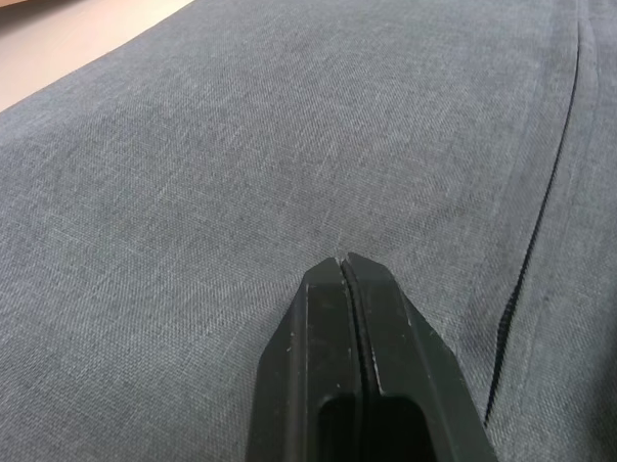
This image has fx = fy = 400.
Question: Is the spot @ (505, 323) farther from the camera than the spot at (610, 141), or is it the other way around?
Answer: spot at (610, 141)

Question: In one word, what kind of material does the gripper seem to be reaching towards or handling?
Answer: Fabric

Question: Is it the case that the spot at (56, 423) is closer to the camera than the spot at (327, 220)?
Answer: yes

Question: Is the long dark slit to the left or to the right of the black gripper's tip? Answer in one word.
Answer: Right

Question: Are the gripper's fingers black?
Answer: Yes, the gripper's fingers are black.

